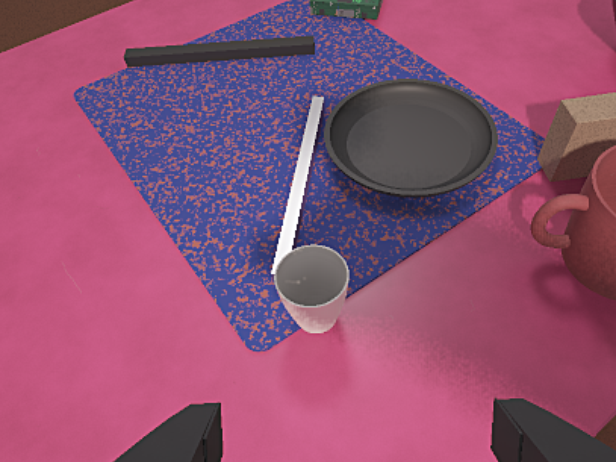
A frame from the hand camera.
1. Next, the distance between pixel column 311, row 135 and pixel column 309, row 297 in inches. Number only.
6.4
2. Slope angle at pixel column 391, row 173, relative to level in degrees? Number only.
0
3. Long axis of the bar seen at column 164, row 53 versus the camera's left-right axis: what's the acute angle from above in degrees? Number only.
1
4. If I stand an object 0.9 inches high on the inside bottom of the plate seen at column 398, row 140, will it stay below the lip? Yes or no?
no
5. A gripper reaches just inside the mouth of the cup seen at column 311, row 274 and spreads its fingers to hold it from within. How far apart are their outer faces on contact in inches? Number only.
1.8
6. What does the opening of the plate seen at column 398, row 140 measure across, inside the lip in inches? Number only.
5.6
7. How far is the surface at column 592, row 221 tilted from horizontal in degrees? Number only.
88
